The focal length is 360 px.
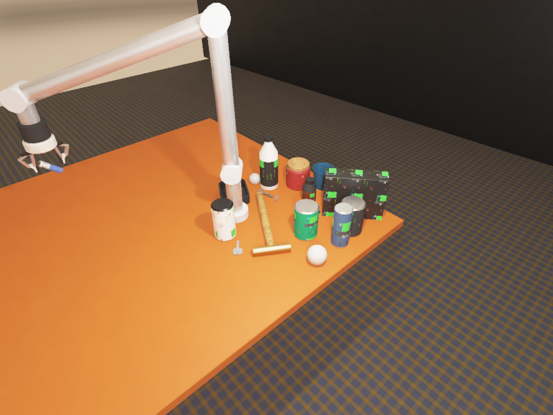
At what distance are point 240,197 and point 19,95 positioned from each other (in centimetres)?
63.8

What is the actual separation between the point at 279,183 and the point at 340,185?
11.93 inches

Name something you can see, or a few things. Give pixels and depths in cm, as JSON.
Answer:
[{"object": "jar", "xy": [297, 173], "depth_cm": 127.1}, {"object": "can", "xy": [341, 225], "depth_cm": 102.4}, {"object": "bottle", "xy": [268, 164], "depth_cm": 126.1}, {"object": "hammer", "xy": [267, 233], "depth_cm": 109.7}]

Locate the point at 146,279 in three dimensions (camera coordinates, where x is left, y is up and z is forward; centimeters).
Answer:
(35.6, -19.5, 98.9)

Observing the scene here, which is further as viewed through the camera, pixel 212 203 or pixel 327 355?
pixel 327 355

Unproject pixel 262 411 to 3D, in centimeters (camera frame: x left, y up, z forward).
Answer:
(5.9, -85.0, 151.4)

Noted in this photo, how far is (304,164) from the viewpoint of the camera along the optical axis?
4.197 feet

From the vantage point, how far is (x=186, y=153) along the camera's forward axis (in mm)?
1547

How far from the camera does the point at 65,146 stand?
3.557ft

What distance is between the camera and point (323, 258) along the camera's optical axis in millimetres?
994

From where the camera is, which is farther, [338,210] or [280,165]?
[280,165]

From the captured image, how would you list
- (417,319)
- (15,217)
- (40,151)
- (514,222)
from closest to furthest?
(40,151) < (15,217) < (417,319) < (514,222)

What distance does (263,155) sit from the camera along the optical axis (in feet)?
4.08

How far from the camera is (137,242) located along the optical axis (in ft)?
3.63

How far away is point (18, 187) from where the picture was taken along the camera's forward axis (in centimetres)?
135.2

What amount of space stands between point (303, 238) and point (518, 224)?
2075 millimetres

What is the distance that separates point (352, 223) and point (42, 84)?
90.9cm

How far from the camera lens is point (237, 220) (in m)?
1.17
